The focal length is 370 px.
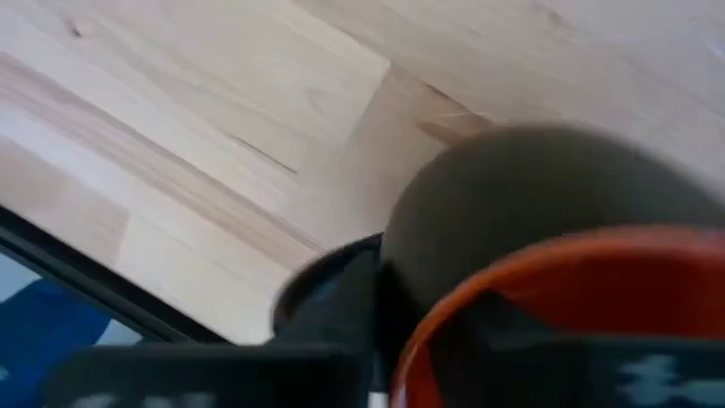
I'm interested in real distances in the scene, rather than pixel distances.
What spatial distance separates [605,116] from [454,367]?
130 millimetres

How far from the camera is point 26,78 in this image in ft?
0.621

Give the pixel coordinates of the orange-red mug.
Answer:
(582, 279)

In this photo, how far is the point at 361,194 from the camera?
179mm

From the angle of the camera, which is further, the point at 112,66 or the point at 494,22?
the point at 112,66

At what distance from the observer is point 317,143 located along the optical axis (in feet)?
0.572

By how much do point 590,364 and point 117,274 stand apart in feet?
0.832

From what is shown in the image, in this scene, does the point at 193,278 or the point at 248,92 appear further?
the point at 193,278

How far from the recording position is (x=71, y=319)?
23.2 cm

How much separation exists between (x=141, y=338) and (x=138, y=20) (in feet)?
0.596

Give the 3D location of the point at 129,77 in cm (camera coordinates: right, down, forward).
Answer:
(-11.5, -6.3, 18.0)

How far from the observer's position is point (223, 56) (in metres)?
0.169

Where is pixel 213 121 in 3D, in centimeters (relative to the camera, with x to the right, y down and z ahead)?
(-7.3, -4.0, 18.0)

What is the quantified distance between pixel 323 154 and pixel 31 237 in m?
0.193

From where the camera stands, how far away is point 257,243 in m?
0.197

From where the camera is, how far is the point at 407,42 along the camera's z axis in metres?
0.155

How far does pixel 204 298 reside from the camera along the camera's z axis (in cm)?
21.5

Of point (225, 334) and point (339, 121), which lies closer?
point (339, 121)
